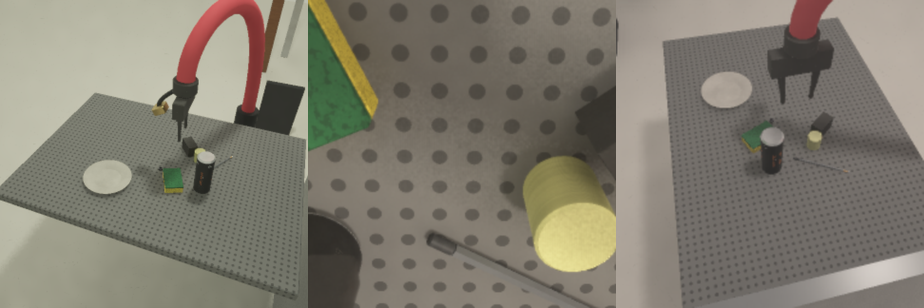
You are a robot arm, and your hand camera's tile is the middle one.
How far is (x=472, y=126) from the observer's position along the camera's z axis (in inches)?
8.57

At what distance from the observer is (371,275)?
0.260m

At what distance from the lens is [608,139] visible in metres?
0.181

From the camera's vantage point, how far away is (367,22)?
19.6cm

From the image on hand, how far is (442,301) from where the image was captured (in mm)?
269

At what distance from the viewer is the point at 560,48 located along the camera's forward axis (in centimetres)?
20.1

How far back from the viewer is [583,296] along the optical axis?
268 mm

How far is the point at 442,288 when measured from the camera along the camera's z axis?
10.41 inches
